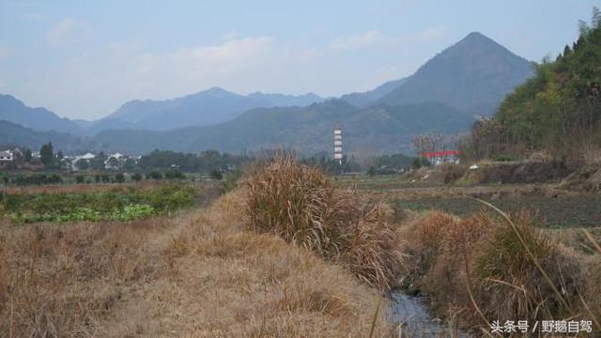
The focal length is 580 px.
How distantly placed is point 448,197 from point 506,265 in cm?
2113

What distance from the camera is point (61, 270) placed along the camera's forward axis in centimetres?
712

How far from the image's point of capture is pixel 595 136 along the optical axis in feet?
123

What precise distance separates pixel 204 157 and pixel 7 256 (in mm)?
71254

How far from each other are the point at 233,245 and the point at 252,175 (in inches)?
87.2

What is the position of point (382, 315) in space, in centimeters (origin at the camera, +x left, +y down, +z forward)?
(-79, 142, 558)

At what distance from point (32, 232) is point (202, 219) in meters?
2.92

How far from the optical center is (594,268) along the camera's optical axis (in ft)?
25.4

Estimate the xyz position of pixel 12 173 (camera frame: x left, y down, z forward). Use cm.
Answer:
(2584, 38, 5194)

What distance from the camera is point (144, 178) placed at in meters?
59.3

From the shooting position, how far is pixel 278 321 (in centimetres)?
437

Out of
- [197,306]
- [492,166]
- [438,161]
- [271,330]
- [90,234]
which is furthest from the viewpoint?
[438,161]

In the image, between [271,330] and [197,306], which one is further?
[197,306]

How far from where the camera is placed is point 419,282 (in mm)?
11195

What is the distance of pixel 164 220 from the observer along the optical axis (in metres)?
14.2

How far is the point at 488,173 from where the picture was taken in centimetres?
4053

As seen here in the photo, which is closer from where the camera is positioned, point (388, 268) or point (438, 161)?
point (388, 268)

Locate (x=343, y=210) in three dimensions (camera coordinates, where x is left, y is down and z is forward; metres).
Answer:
(-0.66, 0.64, 8.89)

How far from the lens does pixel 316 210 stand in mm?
8523

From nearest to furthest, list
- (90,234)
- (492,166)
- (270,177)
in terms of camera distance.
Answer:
(270,177), (90,234), (492,166)

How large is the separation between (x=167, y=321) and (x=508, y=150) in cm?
5374

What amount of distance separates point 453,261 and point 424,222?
8.70ft

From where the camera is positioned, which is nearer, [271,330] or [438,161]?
[271,330]
